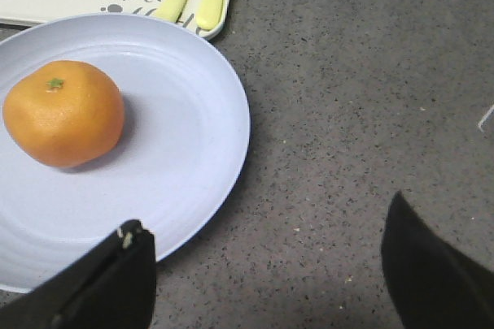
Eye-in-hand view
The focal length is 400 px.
Prompt: Would you say the plate located at <171, 171> is left or right of the gripper?
Response: left

Prompt: What is the projected distance from the fingertips to the plate located at <171, 171> along the approach direction, in centimeters? Round it. Digits only.
Response: 17

